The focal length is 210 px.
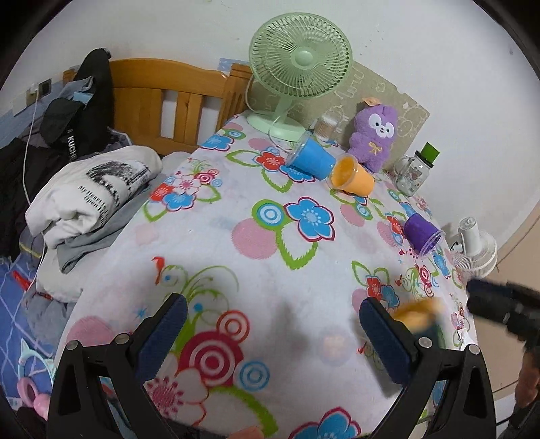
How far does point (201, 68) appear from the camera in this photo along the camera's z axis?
1.513 ft

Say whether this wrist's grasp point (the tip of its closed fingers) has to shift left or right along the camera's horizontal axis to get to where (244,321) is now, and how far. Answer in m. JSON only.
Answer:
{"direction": "left", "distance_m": 0.025}

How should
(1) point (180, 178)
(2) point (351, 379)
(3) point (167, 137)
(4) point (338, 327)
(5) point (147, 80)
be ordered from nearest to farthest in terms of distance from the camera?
1. (2) point (351, 379)
2. (4) point (338, 327)
3. (1) point (180, 178)
4. (5) point (147, 80)
5. (3) point (167, 137)

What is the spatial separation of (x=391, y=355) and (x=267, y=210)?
0.24m

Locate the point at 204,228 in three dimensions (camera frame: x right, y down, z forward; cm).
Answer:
(-7.8, -0.9, 23.4)

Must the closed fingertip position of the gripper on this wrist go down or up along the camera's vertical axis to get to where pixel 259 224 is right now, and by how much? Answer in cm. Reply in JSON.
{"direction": "up", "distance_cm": 4.9}

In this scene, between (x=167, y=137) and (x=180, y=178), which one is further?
(x=167, y=137)

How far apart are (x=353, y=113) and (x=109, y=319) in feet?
2.43

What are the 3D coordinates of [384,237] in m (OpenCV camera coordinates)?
(0.211, 0.003, 0.348)

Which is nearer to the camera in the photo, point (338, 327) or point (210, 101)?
point (338, 327)

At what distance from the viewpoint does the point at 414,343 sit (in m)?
0.06

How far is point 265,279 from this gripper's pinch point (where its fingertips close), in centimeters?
8.9

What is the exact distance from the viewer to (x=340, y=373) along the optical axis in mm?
169

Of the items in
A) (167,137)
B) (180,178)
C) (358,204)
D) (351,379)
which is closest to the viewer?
(351,379)

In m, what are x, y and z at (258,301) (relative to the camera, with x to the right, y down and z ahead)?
(-0.013, 0.065, 0.200)

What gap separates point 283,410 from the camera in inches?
5.25

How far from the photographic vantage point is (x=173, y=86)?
49.5 centimetres

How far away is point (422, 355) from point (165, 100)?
0.84 metres

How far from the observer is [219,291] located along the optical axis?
0.632 feet

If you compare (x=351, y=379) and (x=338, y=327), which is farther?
(x=338, y=327)

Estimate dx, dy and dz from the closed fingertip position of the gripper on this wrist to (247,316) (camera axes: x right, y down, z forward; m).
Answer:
(-0.023, 0.042, 0.054)

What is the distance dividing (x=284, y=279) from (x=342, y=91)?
0.59 metres

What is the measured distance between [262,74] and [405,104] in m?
0.48

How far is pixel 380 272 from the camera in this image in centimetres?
28.4

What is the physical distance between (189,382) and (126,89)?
885 mm

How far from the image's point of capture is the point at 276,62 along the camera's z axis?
12.19 inches

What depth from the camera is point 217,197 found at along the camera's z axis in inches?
10.82
